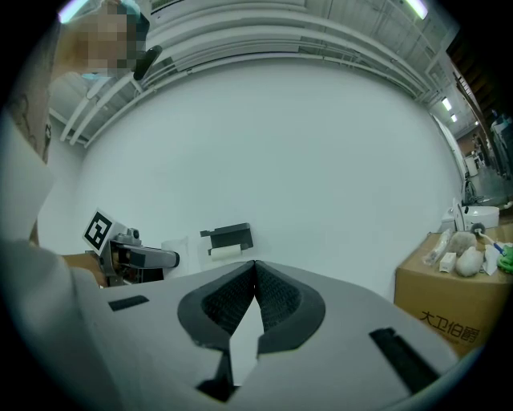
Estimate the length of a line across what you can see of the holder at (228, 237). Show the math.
True span ≈ 17.2 cm
Edges: (210, 242), (251, 235)
Apparent span = √((251 - 210)² + (242 - 235)²) = 42 px
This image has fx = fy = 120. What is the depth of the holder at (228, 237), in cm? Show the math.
Distance = focal length · true span / apparent span = 120 · 17.2 / 42 = 49.1 cm
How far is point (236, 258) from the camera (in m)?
0.457
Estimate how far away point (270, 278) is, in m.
0.084
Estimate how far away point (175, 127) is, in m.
0.607
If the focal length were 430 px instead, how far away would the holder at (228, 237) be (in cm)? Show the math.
Distance = focal length · true span / apparent span = 430 · 17.2 / 42 = 176.1 cm
